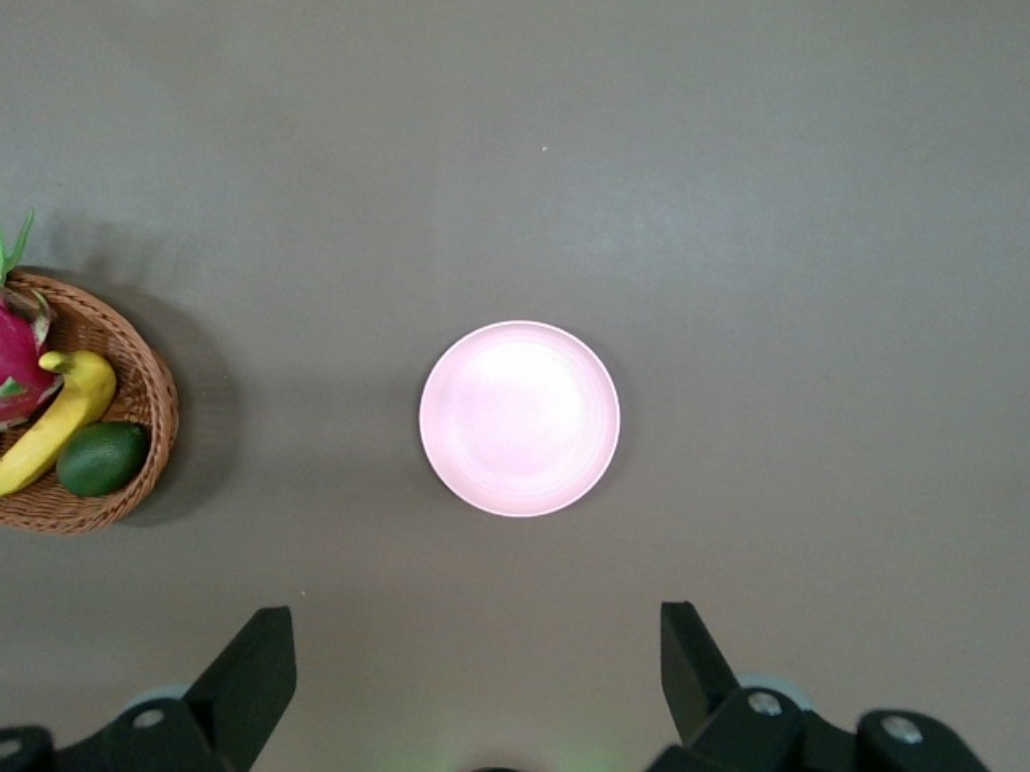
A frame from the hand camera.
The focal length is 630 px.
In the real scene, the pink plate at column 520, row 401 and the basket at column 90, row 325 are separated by 429 mm, point to point.
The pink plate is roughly 196 mm across.
